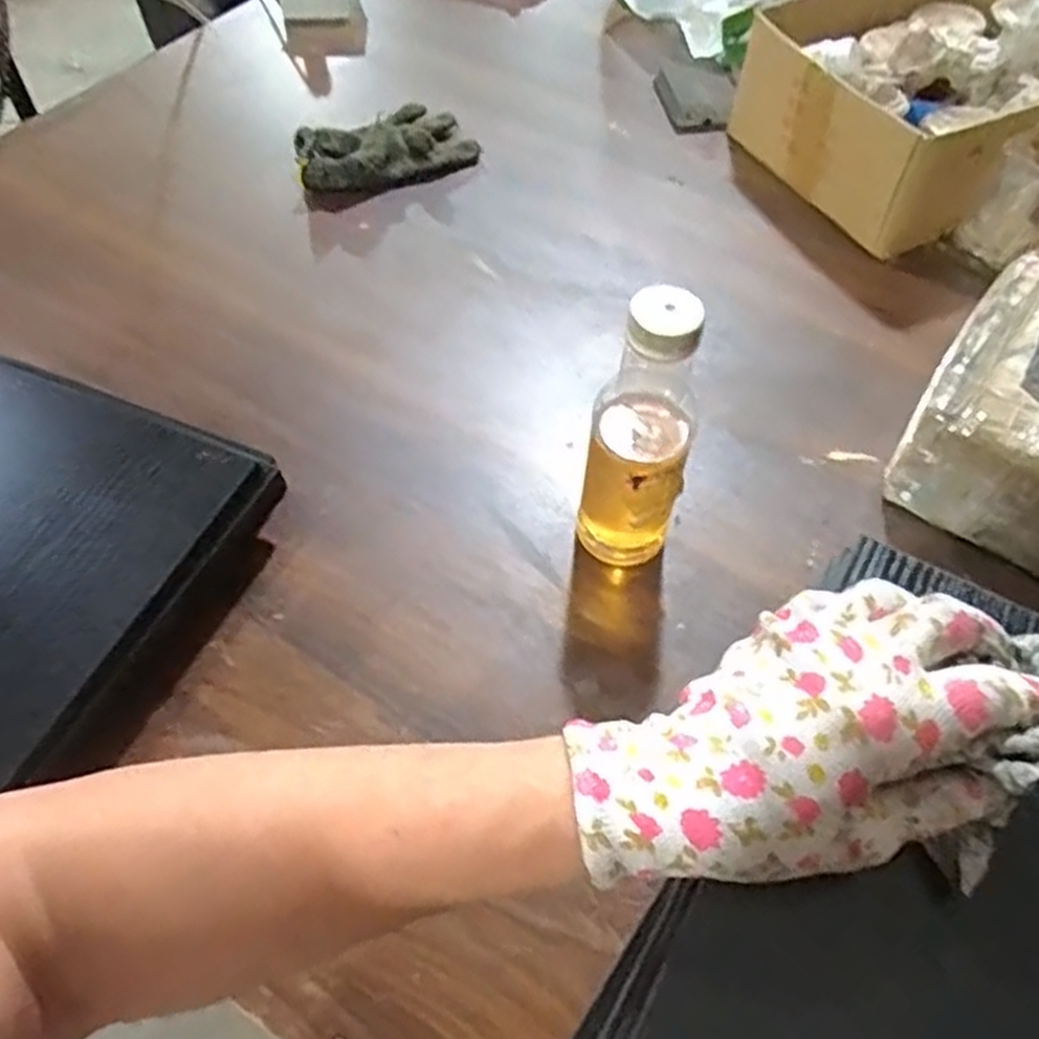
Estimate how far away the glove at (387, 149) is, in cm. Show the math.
Edge pixels: (300, 181), (477, 142)
Actual size: about 18.1 cm
Apparent size = sqrt((477 - 300)^2 + (181 - 142)^2) = 181 px
Focal length: about 840 px
Depth = focal length * actual size / apparent size = 840 * 18.1 / 181 = 84.0 cm
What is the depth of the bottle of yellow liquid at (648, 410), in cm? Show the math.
Edge pixels: (663, 284), (623, 569)
Actual size: about 18.0 cm
Apparent size = sqrt((663 - 623)^2 + (569 - 284)^2) = 288 px
Depth = focal length * actual size / apparent size = 840 * 18.0 / 288 = 52.5 cm
